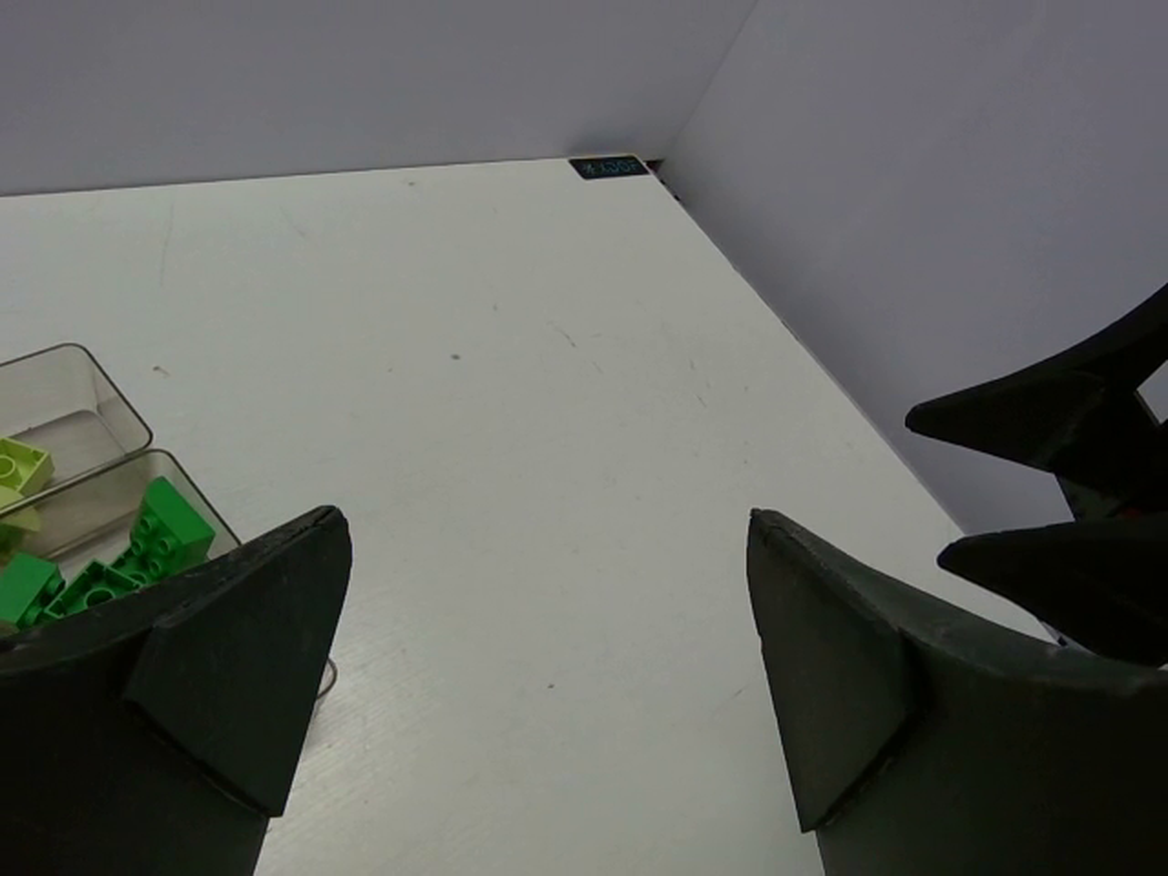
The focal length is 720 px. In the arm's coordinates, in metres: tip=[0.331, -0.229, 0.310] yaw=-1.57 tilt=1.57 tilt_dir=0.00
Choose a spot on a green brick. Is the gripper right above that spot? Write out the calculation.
Green brick: pixel (30, 583)
Where the gripper would land: (326, 819)
Error right in the image: about -0.162 m
Error up in the image: about 0.080 m
Image right, in the arm's axes = (cos(yaw), sin(yaw)) = (cos(-1.57), sin(-1.57)) = (0.001, -1.000)
Image up, in the arm's axes = (-sin(yaw), cos(yaw)) = (1.000, 0.001)
Move = error right * image right + error up * image up = -0.162 * (0.001, -1.000) + 0.080 * (1.000, 0.001) = (0.080, 0.162) m
Goal = tip + move = (0.331, -0.229) + (0.080, 0.162) = (0.411, -0.067) m
Distance to move = sqrt(0.080^2 + 0.162^2) = 0.181 m
Lined up (within 0.02 m)? 0.181 >= 0.02, so no
